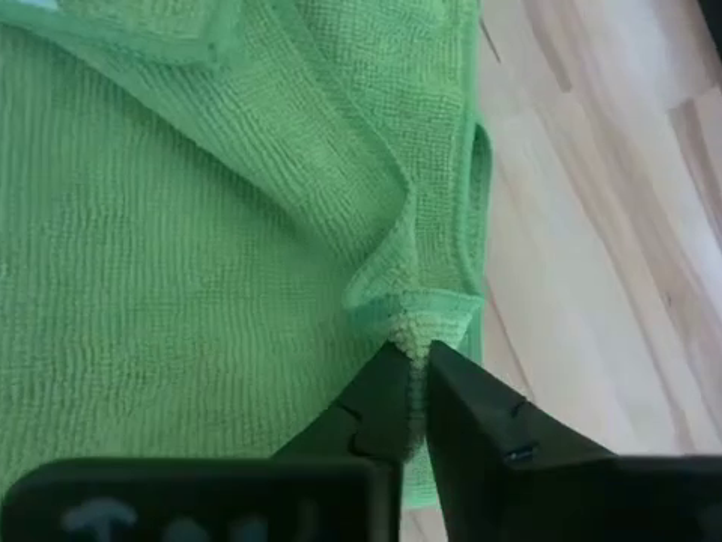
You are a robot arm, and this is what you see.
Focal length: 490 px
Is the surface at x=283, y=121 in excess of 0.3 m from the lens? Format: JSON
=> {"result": false}
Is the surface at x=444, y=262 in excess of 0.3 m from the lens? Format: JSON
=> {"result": false}
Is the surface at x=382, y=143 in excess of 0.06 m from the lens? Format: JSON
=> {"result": true}
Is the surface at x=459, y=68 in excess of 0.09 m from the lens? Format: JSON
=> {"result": true}
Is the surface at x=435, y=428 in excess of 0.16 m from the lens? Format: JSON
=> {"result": false}
